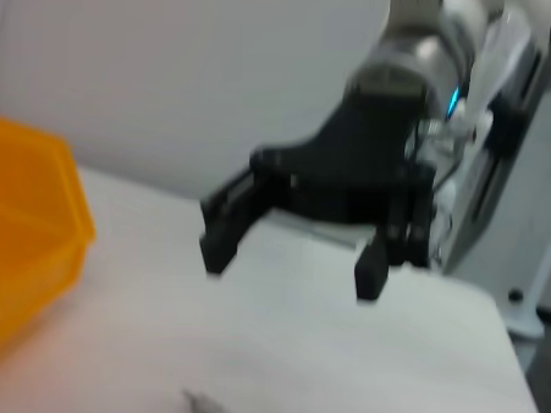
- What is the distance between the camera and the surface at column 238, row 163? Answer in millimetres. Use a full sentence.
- Seen from the camera, the surface at column 238, row 163 lies at a depth of 860 millimetres.
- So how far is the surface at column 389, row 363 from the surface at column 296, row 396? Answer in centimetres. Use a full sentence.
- The distance separating the surface at column 389, row 363 and the surface at column 296, row 396 is roughly 11.3 centimetres.
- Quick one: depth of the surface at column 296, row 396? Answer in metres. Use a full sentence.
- The surface at column 296, row 396 sits 0.510 metres from the camera.
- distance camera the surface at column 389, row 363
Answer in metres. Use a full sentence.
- The distance from the camera to the surface at column 389, row 363 is 0.592 metres.
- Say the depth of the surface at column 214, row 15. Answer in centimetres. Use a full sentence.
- In camera coordinates, the surface at column 214, row 15 has a depth of 82.1 centimetres.
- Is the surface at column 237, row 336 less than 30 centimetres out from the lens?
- No.
